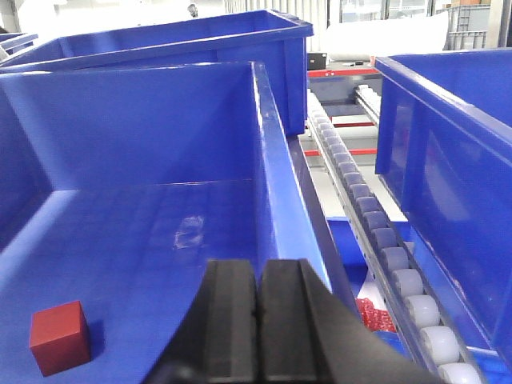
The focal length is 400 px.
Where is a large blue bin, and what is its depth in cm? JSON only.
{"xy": [445, 155], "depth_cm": 35.8}
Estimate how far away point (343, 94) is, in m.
1.034
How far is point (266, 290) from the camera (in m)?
0.094
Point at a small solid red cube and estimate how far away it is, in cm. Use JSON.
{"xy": [59, 332], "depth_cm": 29.8}
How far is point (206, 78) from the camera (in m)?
0.502
